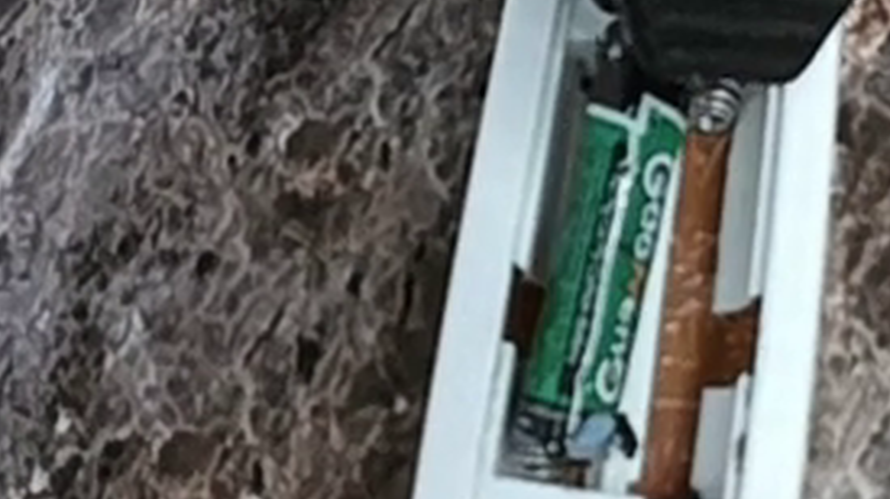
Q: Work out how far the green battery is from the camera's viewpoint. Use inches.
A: 4.1 inches
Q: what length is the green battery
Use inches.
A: 1.4 inches
